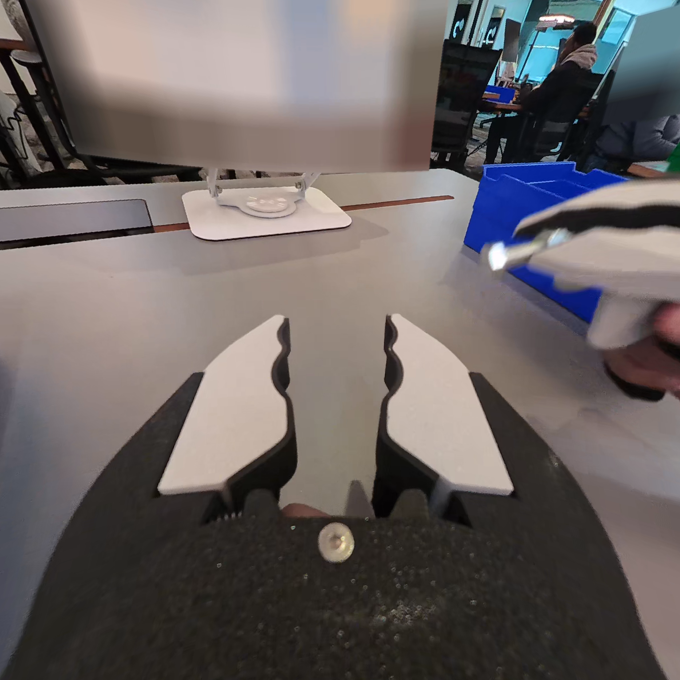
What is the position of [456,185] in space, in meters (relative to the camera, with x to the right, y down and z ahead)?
(0.261, -0.349, 0.656)

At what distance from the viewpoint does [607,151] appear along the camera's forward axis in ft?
5.114

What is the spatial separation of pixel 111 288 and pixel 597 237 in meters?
0.361

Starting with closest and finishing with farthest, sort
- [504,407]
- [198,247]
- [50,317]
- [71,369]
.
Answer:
[504,407]
[71,369]
[50,317]
[198,247]

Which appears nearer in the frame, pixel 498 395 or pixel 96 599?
pixel 96 599

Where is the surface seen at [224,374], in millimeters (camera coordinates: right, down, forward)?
(-36, 10, 91)

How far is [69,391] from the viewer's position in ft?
0.658

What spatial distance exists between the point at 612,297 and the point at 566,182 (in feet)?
1.542

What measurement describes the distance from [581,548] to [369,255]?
1.186 feet

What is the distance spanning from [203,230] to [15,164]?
90.67 inches

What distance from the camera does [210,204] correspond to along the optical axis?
43.3cm

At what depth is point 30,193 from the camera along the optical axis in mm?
400

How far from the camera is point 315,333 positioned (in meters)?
0.268

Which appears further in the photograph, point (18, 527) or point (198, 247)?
point (198, 247)

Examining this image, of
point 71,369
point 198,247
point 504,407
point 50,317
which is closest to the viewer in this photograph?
point 504,407

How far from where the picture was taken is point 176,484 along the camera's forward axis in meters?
0.062

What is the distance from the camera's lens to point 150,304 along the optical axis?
0.271 metres

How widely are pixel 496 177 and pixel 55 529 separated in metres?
0.531

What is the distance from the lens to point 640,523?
0.181 m

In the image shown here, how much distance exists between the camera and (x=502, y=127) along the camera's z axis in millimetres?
3124

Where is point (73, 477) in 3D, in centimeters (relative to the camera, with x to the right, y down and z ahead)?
(-15.0, 7.7, 16.5)

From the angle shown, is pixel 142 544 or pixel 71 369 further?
pixel 71 369

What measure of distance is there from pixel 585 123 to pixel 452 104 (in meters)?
1.837
